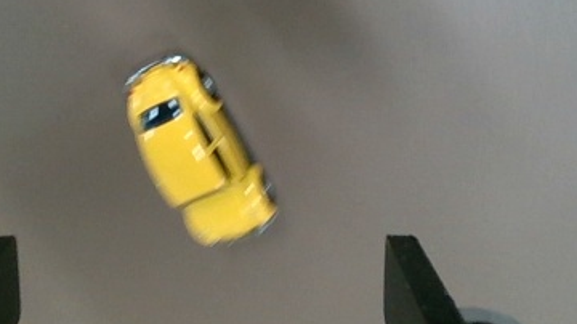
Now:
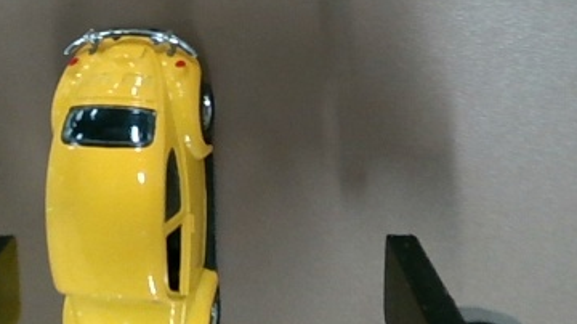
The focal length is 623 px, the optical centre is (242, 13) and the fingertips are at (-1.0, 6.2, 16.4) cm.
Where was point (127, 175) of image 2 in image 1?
[177, 134]
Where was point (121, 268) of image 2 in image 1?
[196, 180]
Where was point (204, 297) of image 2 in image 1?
[255, 178]
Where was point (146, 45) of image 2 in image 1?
[161, 68]
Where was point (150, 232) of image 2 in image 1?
[201, 156]
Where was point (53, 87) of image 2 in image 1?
[125, 112]
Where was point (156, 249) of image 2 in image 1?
[209, 163]
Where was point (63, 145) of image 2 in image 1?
[142, 134]
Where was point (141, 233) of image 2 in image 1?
[197, 159]
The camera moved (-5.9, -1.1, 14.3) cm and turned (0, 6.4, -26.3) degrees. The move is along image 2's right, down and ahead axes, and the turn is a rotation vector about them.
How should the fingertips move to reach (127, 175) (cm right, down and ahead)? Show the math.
Match in image 1: (177, 134)
Lens distortion: small
With the camera's turn undone = (177, 134) rotated by (0, -6.4, 26.3) degrees = (60, 79)
Disparity in y = 79 − 175 = -96 px
Pixels from centre = 79 − 13 = 66 px
Depth = (focal length × move down − pixels from centre × move ahead) ÷ disparity = (623 × (-1.1) − 66 × 14.3) ÷ (-96) = (-685.3 − 943.8) ÷ (-96) = -1629.1 ÷ (-96) = 17.0 cm
Right of the camera = (x − centre x) × depth ÷ focal length = (127 − 242) × 17.0 ÷ 623 = -3.1 cm
Down from the camera = (y − centre y) × depth ÷ focal length = (175 − 13) × 17.0 ÷ 623 = 4.4 cm
Offset = (right, down, depth) − fingertips = (-3.1, 4.4, 17.0) − (-1.0, 6.2, 16.4) = (-2.1, -1.8, 0.6) cm
Between the fingers? maybe
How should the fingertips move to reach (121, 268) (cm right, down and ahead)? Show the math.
Match in image 1: (196, 180)
Lens distortion: small
With the camera's turn undone = (196, 180) rotated by (0, -6.4, 26.3) degrees = (56, 129)
Disparity in y = 129 − 268 = -139 px
Pixels from centre = 129 − 13 = 116 px
Depth = (focal length × move down − pixels from centre × move ahead) ÷ disparity = (623 × (-1.1) − 116 × 14.3) ÷ (-139) = (-685.3 − 1658.8) ÷ (-139) = -2344.1 ÷ (-139) = 16.9 cm
Right of the camera = (x − centre x) × depth ÷ focal length = (121 − 242) × 16.9 ÷ 623 = -3.3 cm
Down from the camera = (y − centre y) × depth ÷ focal length = (268 − 13) × 16.9 ÷ 623 = 6.9 cm
Offset = (right, down, depth) − fingertips = (-3.3, 6.9, 16.9) − (-1.0, 6.2, 16.4) = (-2.3, 0.7, 0.5) cm
Between the fingers? maybe
